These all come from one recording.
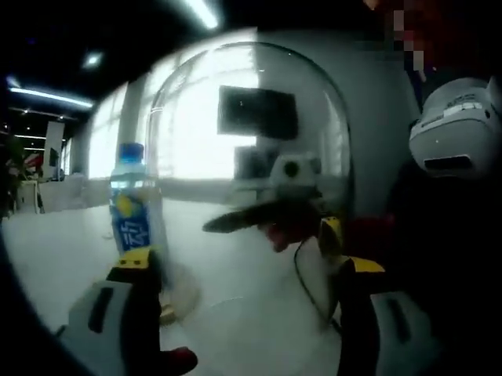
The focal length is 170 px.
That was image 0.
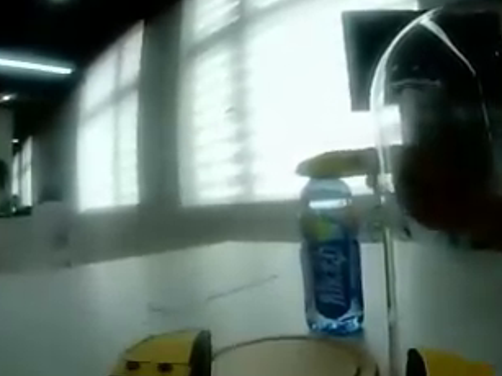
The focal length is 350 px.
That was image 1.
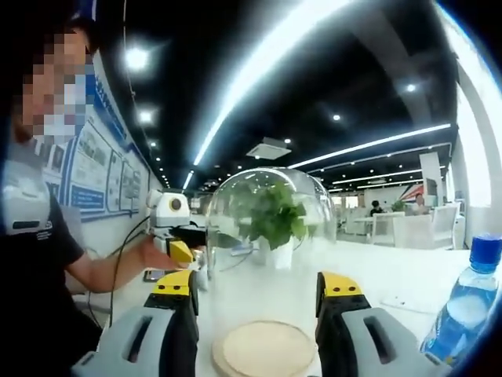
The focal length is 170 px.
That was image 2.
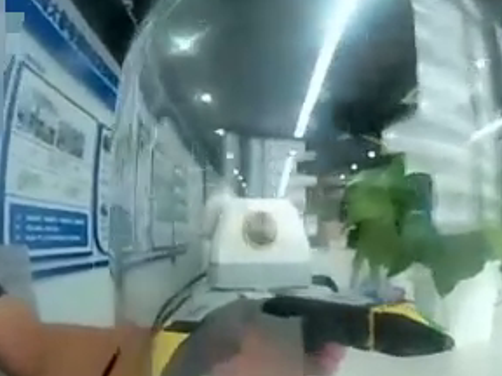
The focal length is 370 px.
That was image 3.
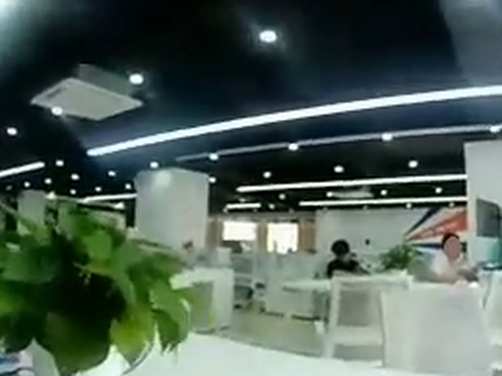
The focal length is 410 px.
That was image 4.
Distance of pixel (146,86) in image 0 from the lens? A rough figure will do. It's roughly 2.0 meters from the lens.
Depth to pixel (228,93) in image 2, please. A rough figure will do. Around 2.4 meters.
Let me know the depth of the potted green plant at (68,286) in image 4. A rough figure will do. Close to 0.5 meters.
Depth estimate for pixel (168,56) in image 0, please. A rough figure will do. About 1.9 meters from the camera.
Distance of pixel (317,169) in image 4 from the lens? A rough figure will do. Roughly 5.5 meters.
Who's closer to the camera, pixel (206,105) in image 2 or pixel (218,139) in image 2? Pixel (206,105) in image 2 sits closer.
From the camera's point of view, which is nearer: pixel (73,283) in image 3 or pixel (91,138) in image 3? Pixel (73,283) in image 3, I think.
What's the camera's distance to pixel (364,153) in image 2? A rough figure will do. I'd say 3.8 meters.
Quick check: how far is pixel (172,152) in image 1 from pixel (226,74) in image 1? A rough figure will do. They're about 0.8 meters apart.
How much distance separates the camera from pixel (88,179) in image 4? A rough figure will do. About 5.1 meters from the camera.
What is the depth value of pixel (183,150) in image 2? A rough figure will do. Looks like 4.4 meters.
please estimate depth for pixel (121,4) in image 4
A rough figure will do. Roughly 2.7 meters.
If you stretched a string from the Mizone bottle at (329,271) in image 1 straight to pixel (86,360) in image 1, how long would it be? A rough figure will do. That's roughly 0.3 meters.
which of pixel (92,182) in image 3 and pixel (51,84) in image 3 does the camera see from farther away Looks like pixel (92,182) in image 3.
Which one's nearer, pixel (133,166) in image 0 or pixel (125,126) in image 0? Looks like pixel (133,166) in image 0.
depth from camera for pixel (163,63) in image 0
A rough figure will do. Maybe 1.9 meters.
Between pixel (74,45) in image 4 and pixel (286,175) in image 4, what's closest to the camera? The nearer one is pixel (74,45) in image 4.
